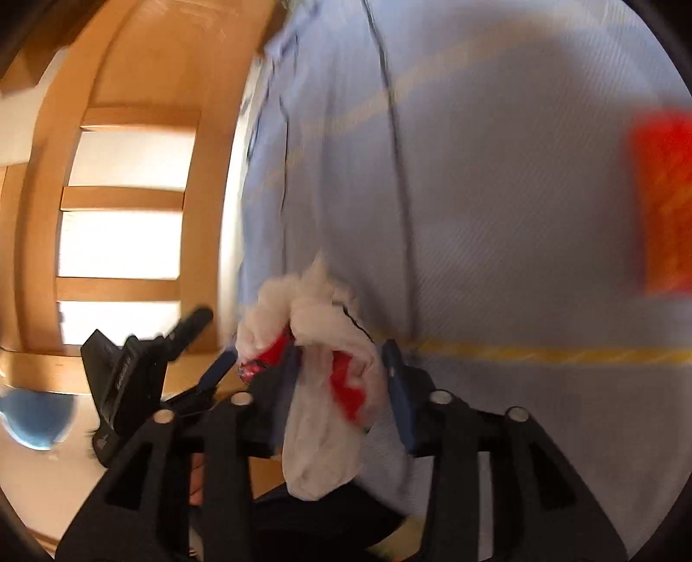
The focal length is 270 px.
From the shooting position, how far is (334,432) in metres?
0.106

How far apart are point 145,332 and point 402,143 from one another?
17.29 inches

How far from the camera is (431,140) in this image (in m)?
0.121

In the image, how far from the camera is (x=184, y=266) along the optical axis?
1.171 feet

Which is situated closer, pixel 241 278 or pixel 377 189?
pixel 377 189

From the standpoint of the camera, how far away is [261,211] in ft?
1.025

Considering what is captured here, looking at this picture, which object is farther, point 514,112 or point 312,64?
point 312,64

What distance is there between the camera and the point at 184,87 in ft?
1.026

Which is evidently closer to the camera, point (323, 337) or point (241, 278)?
point (323, 337)

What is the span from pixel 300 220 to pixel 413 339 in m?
0.149

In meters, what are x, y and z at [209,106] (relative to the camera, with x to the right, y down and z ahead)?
(-0.232, -0.302, 0.346)

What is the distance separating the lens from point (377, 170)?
0.505ft

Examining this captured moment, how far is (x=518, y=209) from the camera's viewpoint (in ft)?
0.290

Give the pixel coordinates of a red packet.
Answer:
(662, 203)

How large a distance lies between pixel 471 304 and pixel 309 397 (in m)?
0.083

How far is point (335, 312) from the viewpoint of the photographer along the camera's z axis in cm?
12.4

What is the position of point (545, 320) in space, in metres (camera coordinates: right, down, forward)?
(0.078, 0.015, 0.080)

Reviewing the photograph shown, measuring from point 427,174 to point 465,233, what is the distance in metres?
0.039
